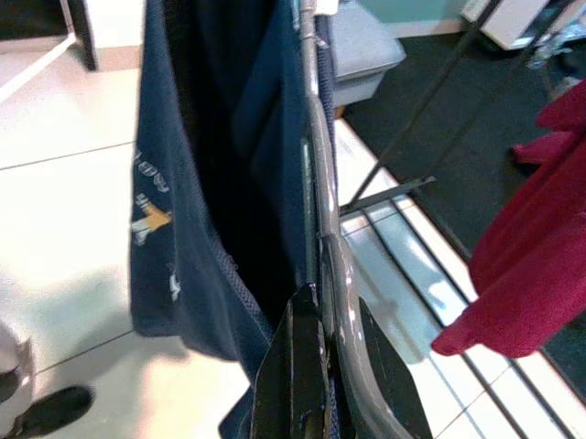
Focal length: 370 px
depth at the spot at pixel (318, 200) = 0.100 metres
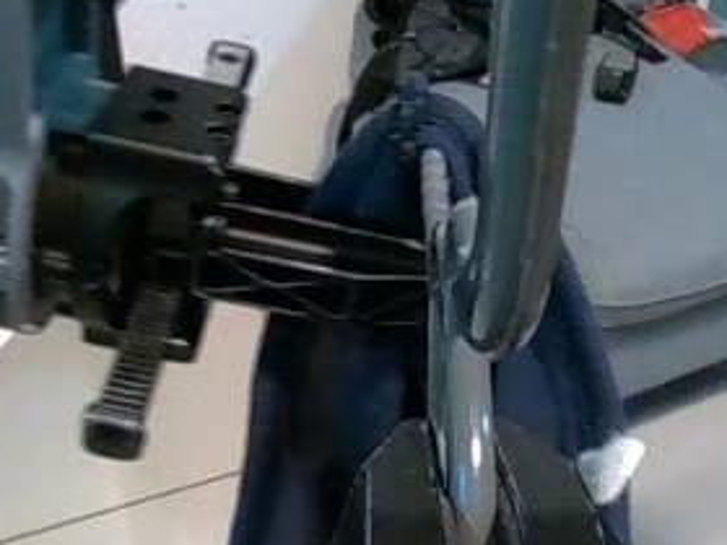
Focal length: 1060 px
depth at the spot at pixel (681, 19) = 1.212 metres
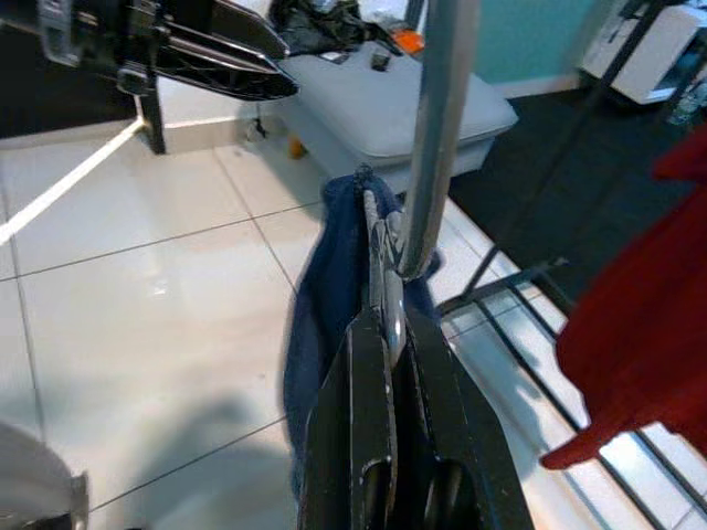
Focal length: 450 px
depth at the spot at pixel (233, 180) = 1.317 metres
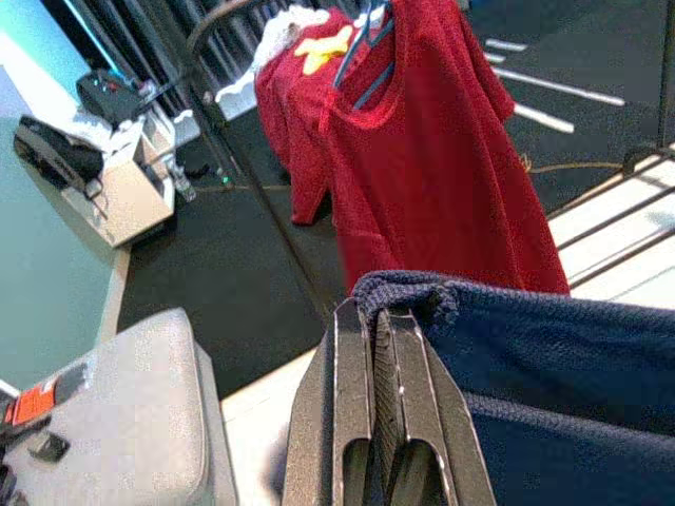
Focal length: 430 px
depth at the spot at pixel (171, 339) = 0.999 metres
